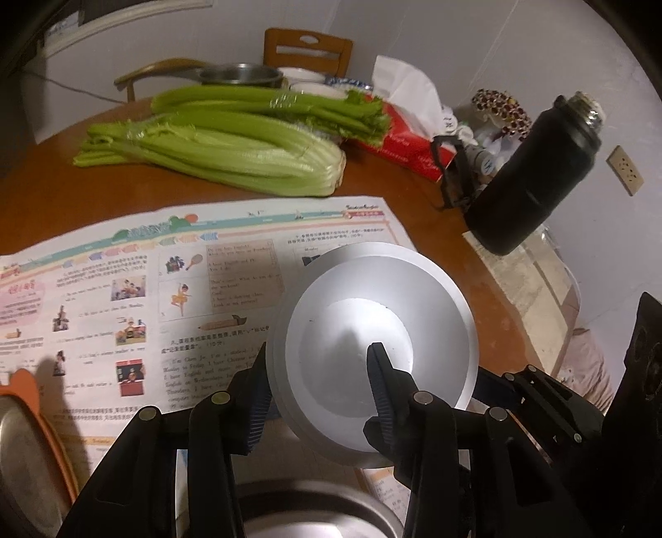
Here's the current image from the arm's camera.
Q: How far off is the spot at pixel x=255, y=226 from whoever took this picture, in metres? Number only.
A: 0.234
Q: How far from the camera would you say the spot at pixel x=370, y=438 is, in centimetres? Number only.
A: 9.5
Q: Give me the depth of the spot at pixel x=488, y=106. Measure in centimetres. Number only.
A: 41.7
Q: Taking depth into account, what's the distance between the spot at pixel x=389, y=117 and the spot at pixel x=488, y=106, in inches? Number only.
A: 17.5
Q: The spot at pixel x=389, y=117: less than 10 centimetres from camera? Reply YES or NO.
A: NO
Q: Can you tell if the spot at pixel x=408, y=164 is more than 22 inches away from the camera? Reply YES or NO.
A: NO
